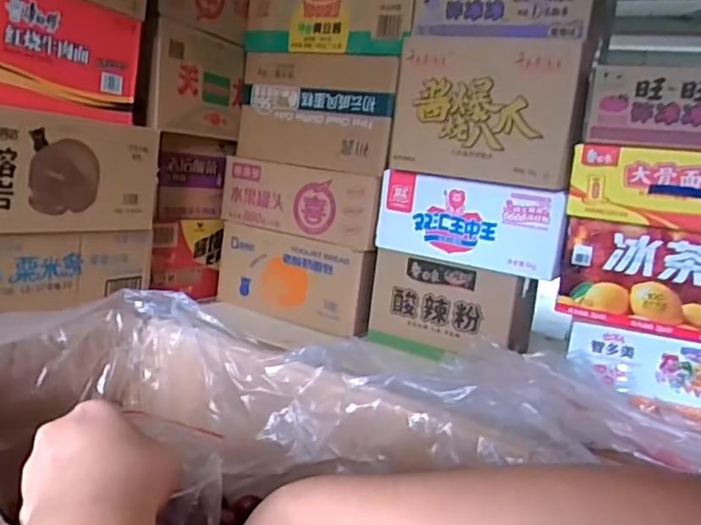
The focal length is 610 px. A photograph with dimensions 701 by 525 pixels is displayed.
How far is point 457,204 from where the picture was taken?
1382mm

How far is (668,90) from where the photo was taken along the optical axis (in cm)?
118.6

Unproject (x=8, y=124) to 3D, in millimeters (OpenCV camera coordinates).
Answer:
(-597, -242, 1063)

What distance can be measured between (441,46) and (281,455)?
3.484ft

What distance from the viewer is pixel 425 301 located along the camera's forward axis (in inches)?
58.09

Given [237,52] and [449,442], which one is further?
[237,52]

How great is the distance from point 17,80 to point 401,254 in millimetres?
884

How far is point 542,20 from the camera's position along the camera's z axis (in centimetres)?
129.5

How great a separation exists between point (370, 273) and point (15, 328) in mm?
1036

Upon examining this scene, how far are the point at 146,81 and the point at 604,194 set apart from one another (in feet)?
3.389

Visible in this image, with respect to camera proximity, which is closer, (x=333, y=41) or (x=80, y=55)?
(x=80, y=55)

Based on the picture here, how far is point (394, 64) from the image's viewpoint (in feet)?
4.776

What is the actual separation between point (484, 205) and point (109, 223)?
0.816 m

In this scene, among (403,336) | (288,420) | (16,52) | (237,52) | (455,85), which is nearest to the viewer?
(288,420)

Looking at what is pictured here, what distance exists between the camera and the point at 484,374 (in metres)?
1.197

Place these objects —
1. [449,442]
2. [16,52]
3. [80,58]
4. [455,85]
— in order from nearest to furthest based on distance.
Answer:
[449,442]
[16,52]
[80,58]
[455,85]

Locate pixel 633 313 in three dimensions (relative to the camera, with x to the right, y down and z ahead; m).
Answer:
(0.597, 0.108, 1.282)

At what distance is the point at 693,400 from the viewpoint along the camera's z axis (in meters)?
1.234

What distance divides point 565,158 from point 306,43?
752mm

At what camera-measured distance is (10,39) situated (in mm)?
1080

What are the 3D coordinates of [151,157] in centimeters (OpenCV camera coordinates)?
(-44.5, -23.6, 136.6)

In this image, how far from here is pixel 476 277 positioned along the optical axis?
1406mm
